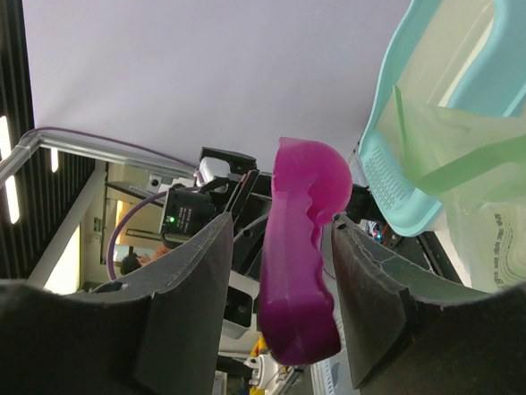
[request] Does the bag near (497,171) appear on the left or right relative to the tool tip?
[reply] right
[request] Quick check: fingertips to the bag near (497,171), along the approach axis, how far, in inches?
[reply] 3
